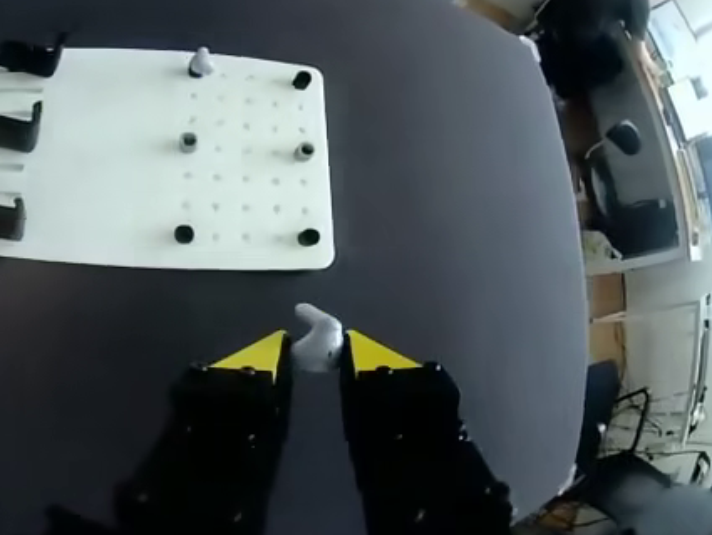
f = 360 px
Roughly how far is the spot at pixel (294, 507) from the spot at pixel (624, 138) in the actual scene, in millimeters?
1727 millimeters

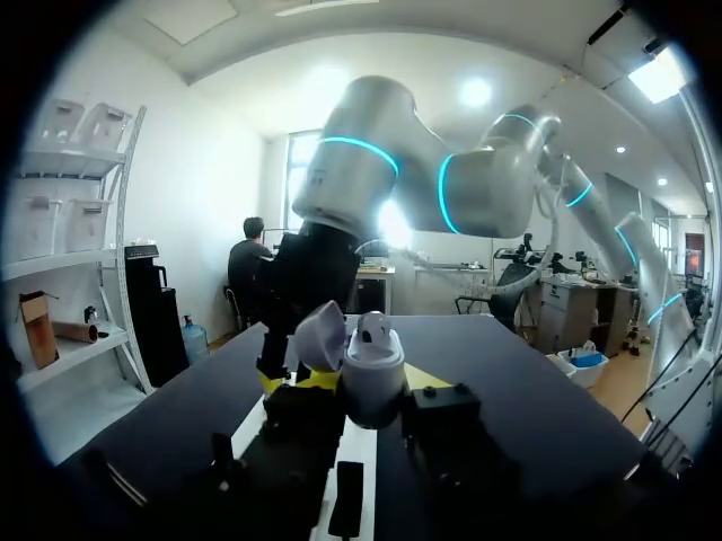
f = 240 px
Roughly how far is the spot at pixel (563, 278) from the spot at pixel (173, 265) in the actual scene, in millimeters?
3092 millimeters

